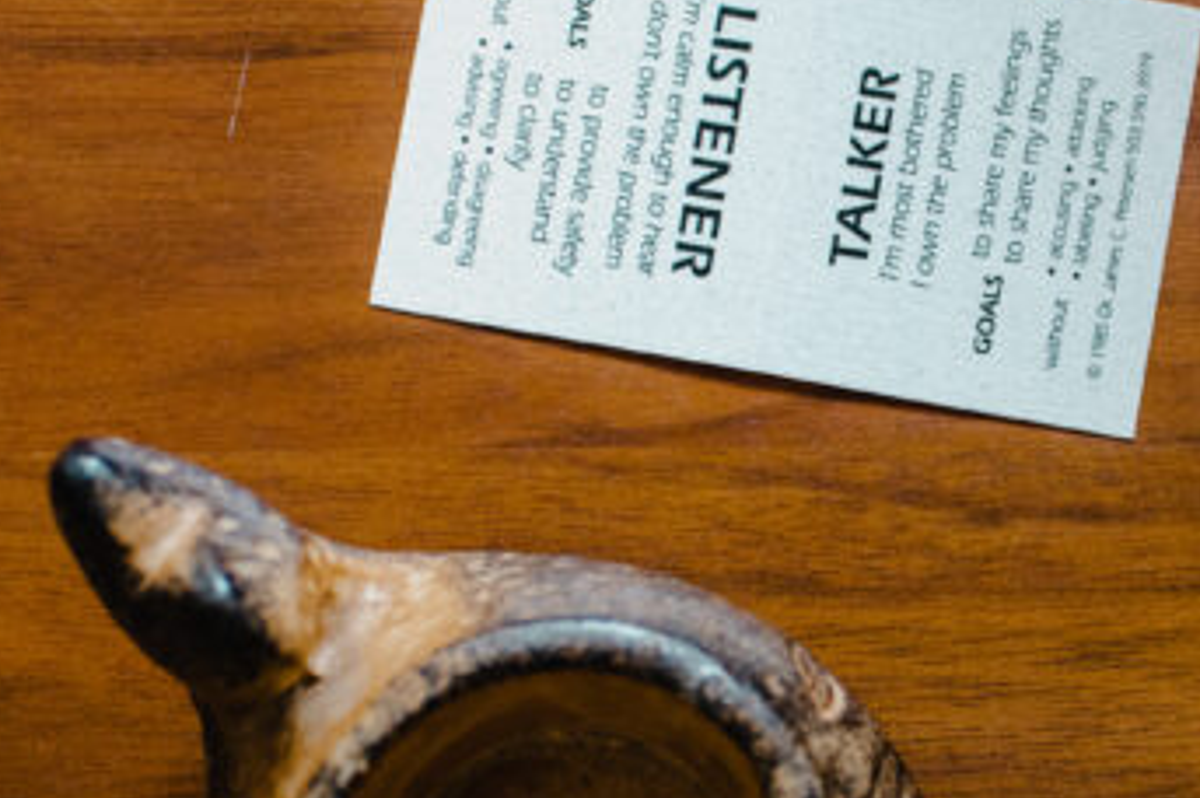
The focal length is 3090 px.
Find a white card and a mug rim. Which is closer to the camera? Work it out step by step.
White card: at (792, 155), depth ≈ 37.2 cm
Mug rim: at (572, 656), depth ≈ 30.8 cm
Depths: 30.8 < 37.2
Closer: mug rim
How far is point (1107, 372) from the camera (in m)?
0.372
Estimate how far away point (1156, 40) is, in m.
0.375
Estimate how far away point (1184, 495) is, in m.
0.372
